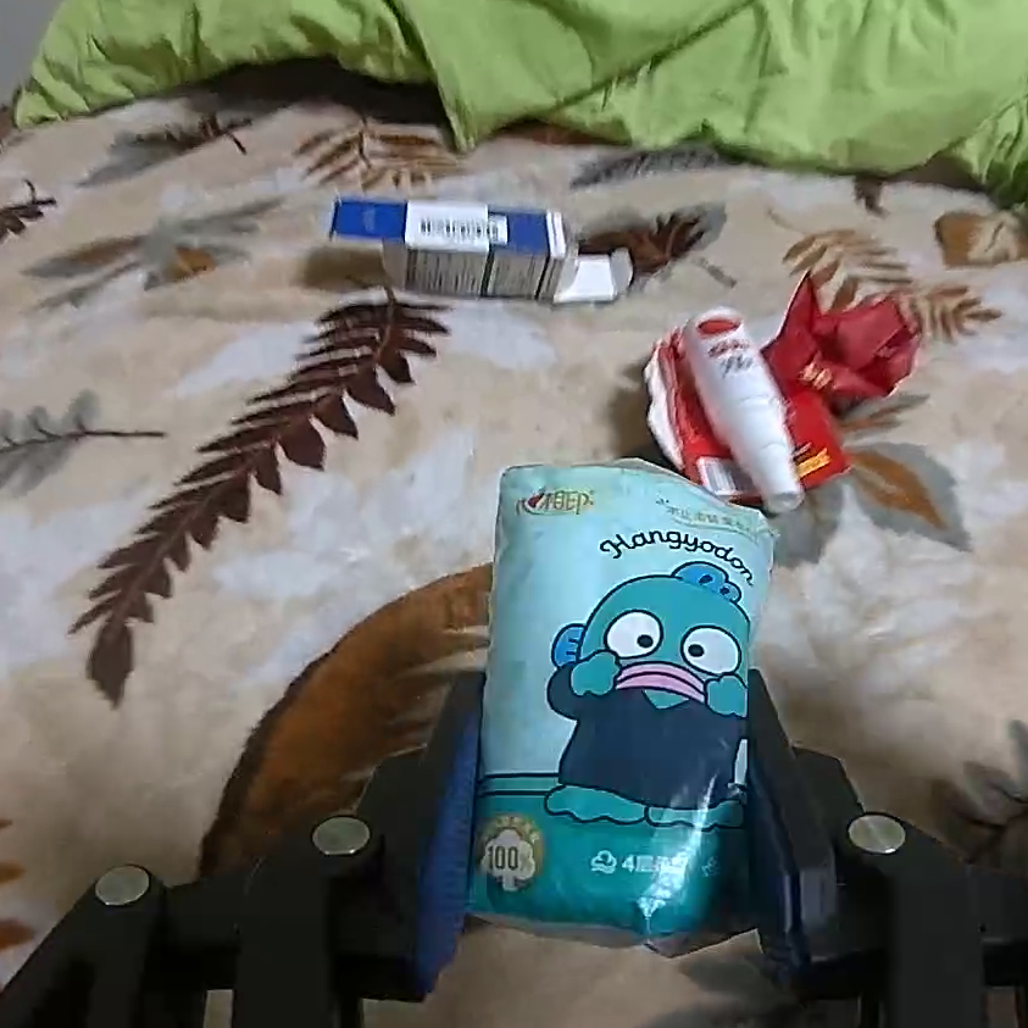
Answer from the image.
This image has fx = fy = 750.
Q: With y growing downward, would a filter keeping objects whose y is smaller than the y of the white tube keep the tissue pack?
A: no
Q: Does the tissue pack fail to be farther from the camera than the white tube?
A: yes
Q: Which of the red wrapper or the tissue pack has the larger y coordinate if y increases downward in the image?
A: the tissue pack
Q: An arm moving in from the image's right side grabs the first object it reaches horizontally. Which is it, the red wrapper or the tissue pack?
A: the red wrapper
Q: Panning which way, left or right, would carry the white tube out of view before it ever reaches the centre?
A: left
